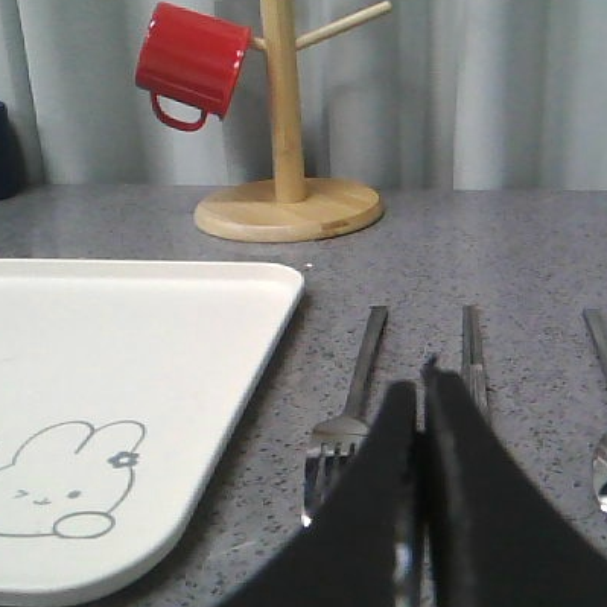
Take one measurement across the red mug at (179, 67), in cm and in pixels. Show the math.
Physical size ≈ 6.7 cm
Endpoints: (140, 55), (235, 85)
Apparent size = √((235 − 140)² + (85 − 55)²) = 100 px
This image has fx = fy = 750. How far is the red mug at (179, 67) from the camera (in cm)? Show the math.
Depth = focal length × physical size / apparent size = 750 × 6.7 / 100 = 50.2 cm
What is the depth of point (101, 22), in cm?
67.7
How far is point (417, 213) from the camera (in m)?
0.612
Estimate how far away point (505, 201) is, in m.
0.645
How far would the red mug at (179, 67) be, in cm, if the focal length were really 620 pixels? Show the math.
Depth = focal length × physical size / apparent size = 620 × 6.7 / 100 = 41.5 cm
